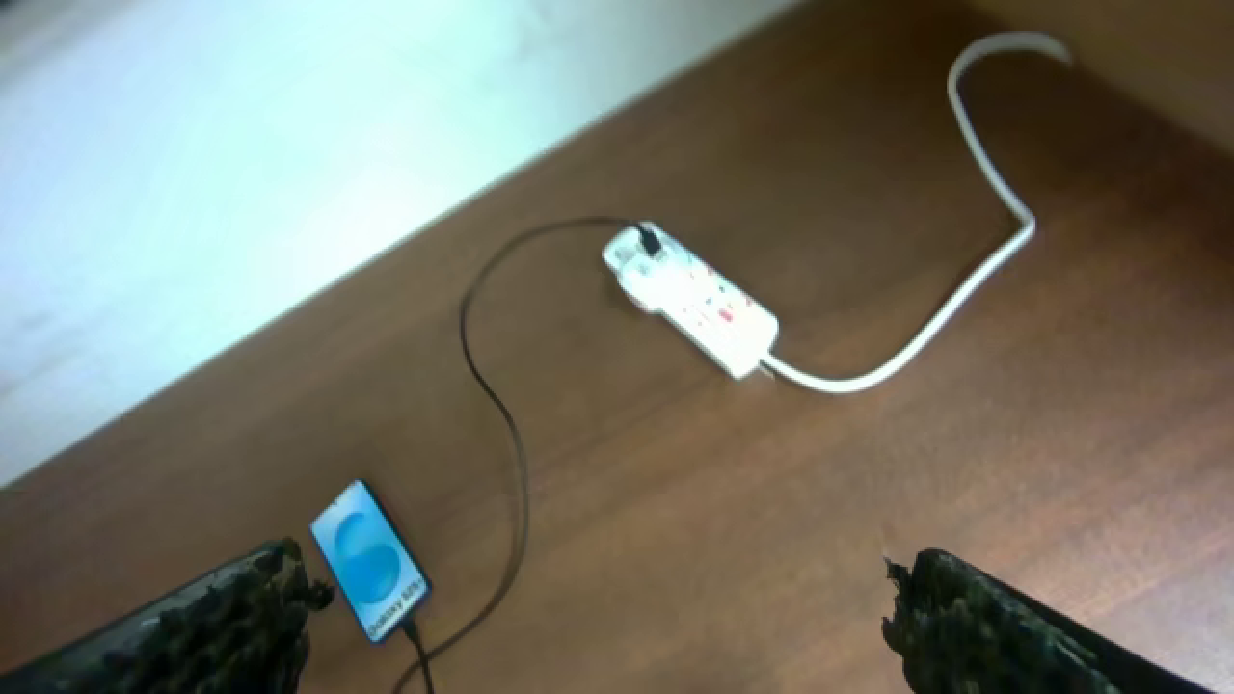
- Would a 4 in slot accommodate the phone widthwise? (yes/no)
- Yes
